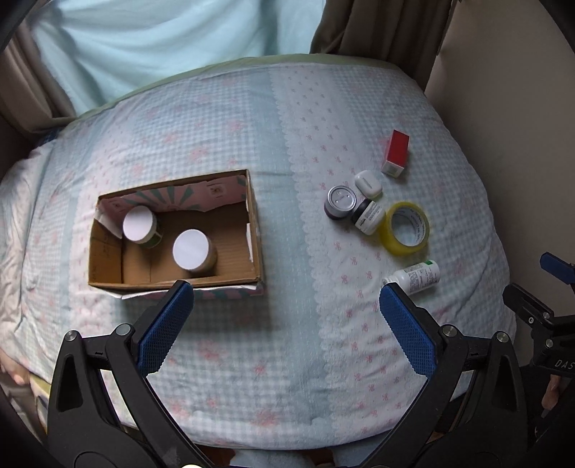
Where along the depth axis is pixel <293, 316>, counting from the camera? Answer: The depth is 34.6 cm.
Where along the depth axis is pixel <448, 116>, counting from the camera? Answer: The depth is 63.6 cm.
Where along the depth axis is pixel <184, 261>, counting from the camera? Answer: The depth is 33.5 cm.
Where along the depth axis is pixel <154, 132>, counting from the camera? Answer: The depth is 49.1 cm.
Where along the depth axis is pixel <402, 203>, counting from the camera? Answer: The depth is 37.8 cm.
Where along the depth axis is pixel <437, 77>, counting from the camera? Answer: The depth is 60.8 cm.
